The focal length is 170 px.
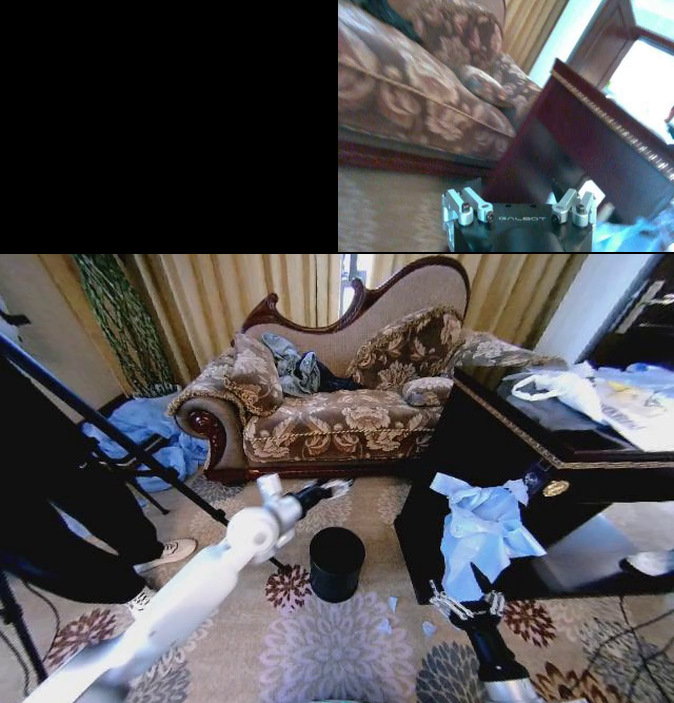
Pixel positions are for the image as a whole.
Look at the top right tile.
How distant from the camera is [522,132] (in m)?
0.638

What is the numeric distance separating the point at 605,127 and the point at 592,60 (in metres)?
2.245

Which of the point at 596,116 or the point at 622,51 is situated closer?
the point at 596,116

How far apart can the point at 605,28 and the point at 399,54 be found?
8.194ft

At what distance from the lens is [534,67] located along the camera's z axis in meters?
2.984

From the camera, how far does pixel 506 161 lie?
25.83 inches

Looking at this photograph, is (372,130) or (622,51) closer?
(372,130)

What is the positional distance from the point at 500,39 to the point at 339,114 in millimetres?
1324

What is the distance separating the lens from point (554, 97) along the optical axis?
588 mm

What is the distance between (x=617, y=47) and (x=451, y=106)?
108.55 inches

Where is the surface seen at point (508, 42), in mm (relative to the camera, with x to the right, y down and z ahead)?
(14, -1097, 2945)

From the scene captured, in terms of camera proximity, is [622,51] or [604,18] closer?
[604,18]

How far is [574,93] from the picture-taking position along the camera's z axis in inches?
21.56

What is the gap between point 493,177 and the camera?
2.214ft

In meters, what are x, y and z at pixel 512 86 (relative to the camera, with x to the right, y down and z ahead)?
(0.037, -0.252, 1.411)

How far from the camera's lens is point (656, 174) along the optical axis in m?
0.388

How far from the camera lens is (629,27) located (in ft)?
8.365

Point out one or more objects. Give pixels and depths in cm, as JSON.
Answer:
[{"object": "sofa", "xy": [416, 95], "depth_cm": 66.3}]
